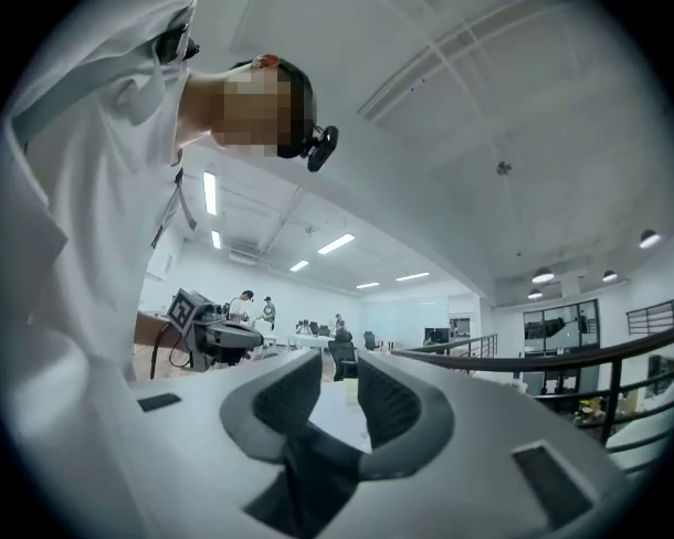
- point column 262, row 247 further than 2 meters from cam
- yes
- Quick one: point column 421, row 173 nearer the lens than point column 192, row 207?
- yes
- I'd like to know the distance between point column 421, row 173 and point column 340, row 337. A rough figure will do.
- 2.7 meters
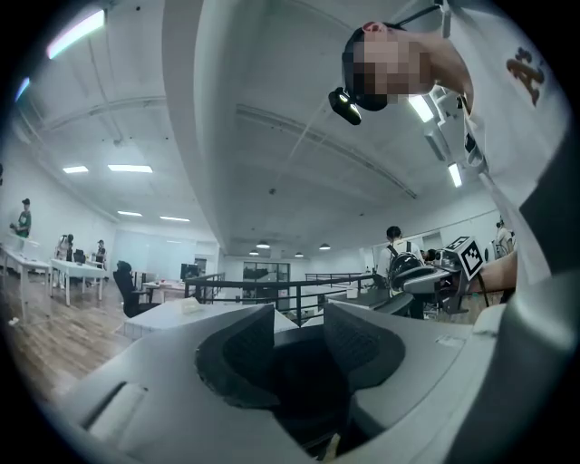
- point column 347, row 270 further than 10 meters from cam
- no
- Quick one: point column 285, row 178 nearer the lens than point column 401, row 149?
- no
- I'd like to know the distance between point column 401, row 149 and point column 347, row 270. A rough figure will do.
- 4.8 meters
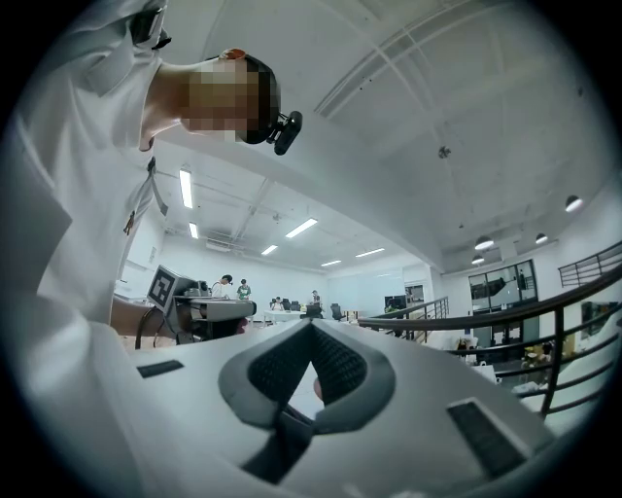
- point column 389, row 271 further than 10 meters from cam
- no
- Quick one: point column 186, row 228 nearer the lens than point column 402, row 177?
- no
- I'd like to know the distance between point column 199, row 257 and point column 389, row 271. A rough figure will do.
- 7.4 meters
